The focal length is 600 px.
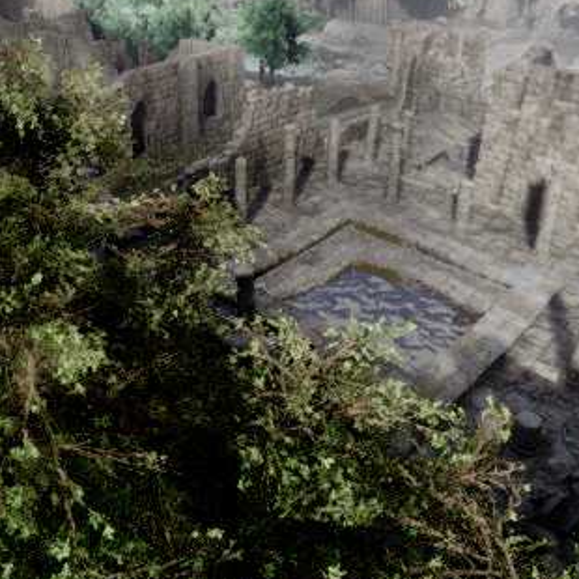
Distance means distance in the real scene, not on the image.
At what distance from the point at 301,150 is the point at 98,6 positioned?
4769 centimetres

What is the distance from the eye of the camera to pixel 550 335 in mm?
21787

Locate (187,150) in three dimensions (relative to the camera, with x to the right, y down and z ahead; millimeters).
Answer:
(-7068, -9662, 40142)

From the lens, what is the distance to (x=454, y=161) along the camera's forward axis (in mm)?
34573

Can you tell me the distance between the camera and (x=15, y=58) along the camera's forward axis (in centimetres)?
1819

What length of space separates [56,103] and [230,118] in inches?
1237

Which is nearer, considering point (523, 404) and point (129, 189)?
point (523, 404)

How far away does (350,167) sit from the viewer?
33.5m

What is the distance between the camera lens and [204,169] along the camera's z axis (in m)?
27.2

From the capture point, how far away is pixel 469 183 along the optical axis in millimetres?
26832

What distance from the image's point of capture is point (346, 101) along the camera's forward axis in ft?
158

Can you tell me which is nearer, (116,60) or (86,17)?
(116,60)

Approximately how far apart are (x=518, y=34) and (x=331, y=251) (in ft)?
199

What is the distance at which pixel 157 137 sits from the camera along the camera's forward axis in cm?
3946

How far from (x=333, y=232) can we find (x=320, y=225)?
2.16 feet

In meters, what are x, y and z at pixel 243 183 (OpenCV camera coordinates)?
(-2.01, -4.61, 25.62)

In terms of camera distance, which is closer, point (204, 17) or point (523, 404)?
point (523, 404)

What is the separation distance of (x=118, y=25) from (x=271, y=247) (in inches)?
1674

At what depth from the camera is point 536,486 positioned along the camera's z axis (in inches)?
661

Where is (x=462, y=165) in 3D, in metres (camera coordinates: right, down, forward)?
(9.48, -7.04, 34.12)

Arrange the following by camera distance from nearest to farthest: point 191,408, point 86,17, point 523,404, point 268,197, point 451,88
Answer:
1. point 191,408
2. point 523,404
3. point 268,197
4. point 451,88
5. point 86,17

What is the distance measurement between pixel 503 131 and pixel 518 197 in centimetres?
322

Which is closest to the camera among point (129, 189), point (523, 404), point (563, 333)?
point (523, 404)
